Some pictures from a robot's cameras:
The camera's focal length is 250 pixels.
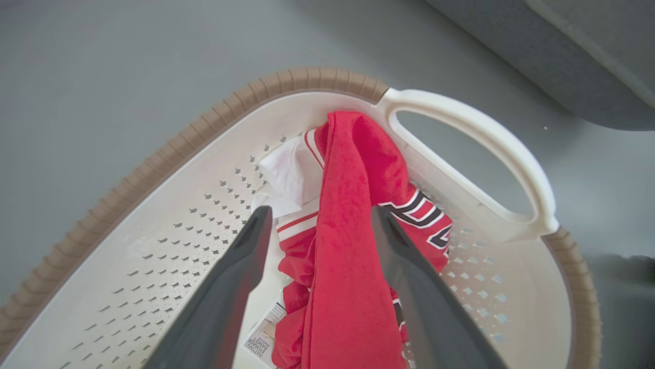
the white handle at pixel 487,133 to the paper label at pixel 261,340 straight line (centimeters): 28.4
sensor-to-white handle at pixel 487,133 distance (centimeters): 10.2
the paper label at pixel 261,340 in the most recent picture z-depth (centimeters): 26.1
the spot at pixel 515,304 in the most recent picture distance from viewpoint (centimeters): 15.8
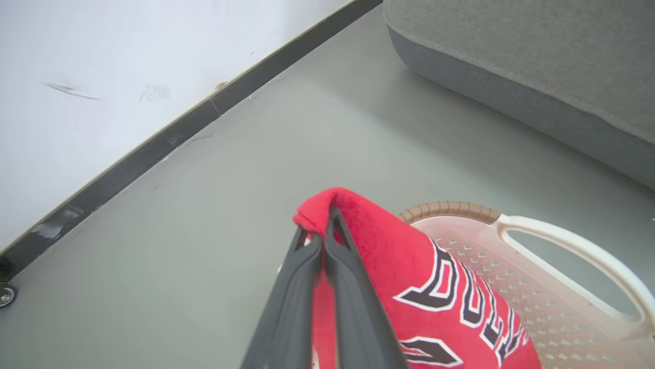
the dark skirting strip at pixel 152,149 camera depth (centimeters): 47.9
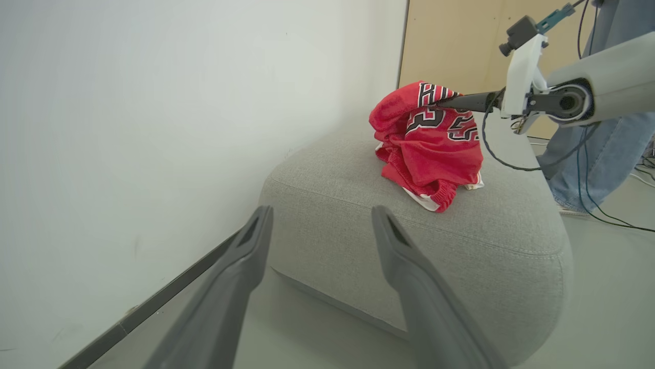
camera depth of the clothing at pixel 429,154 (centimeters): 38.7
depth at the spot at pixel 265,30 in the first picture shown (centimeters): 36.4
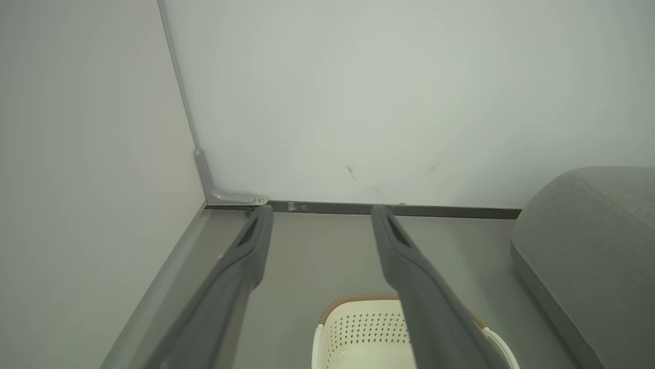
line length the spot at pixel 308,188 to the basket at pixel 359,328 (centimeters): 48.6
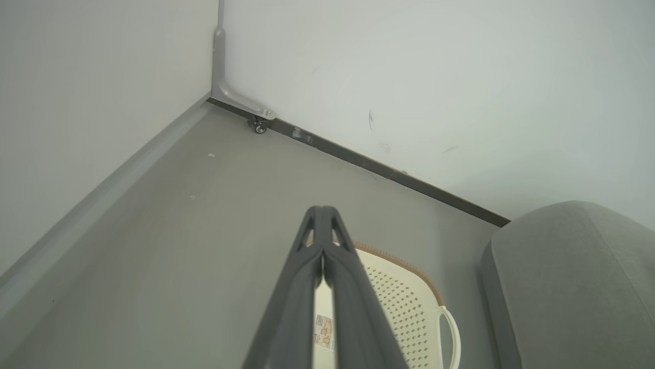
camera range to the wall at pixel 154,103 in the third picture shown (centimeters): 52.3
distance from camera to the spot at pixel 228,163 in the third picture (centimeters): 73.7
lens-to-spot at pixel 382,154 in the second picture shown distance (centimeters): 44.3
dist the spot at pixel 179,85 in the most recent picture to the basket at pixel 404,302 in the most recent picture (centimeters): 71.9
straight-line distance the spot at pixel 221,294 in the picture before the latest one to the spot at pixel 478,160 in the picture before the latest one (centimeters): 91.6
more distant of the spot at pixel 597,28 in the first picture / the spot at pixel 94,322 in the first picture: spot at pixel 597,28 in the first picture
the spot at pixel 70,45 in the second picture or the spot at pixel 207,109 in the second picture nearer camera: spot at pixel 70,45 in the second picture
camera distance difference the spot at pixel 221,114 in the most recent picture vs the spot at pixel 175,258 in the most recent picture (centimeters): 33.0
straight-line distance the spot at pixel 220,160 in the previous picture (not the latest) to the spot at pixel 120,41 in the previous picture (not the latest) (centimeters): 41.7
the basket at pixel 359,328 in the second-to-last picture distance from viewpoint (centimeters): 50.3
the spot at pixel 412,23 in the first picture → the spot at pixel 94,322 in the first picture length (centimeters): 50.5
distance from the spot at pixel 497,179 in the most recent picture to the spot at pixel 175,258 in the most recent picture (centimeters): 96.2
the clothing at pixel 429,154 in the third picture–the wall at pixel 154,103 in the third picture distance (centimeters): 56.1
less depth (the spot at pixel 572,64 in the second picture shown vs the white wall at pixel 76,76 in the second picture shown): spot at pixel 572,64 in the second picture shown
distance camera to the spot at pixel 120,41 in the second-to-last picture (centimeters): 47.5
